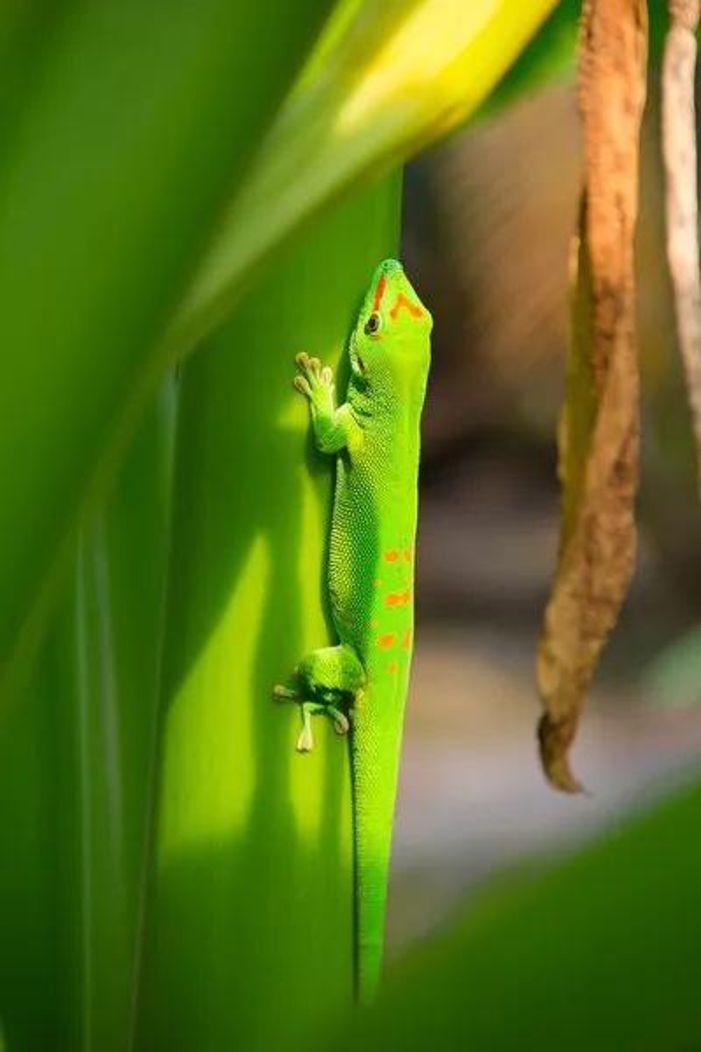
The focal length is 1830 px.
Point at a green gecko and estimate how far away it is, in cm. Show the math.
Position in the image: (368, 575)
Edge pixels: (358, 1002), (389, 260)
Size in the image = √((389 - 358)² + (1002 - 260)²) = 743 px
Actual size ≈ 21.5 cm
Depth = focal length · actual size / size in the image = 1830 · 21.5 / 743 = 53.0 cm
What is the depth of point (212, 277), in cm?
32.0
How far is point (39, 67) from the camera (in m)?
0.285
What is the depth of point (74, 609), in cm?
41.2
